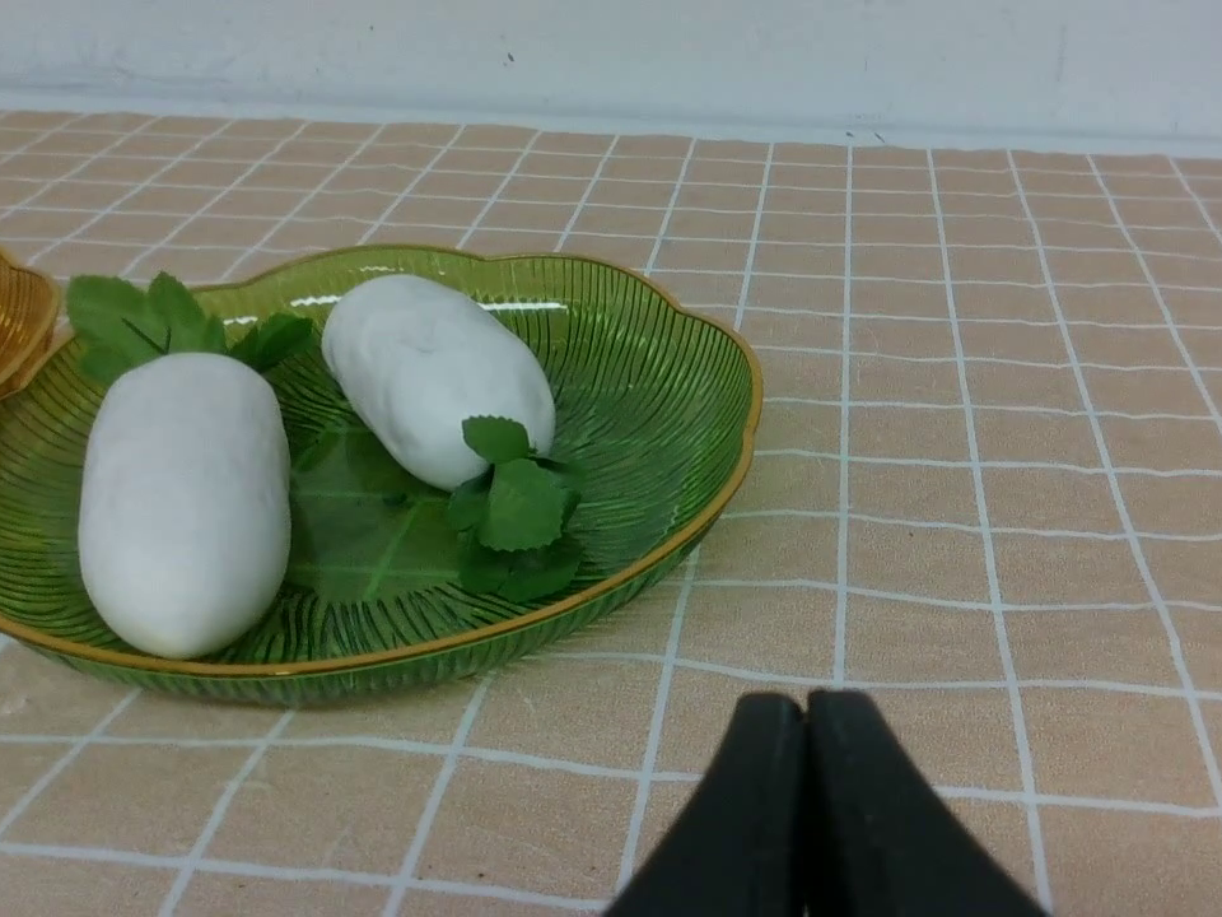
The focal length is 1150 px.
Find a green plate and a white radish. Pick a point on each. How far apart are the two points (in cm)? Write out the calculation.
Green plate: at (371, 628), depth ~ 34.6 cm
White radish: at (433, 367), depth ~ 37.9 cm
Gap in the image plane ~ 8.2 cm
Depth gap = 37.9 - 34.6 = 3.3 cm
Total distance = sqrt(gap in the image plane**2 + depth gap**2) = sqrt(8.2**2 + 3.3**2) = 8.8 cm
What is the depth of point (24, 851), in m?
0.276
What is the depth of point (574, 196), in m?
0.653
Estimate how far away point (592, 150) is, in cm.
71.6
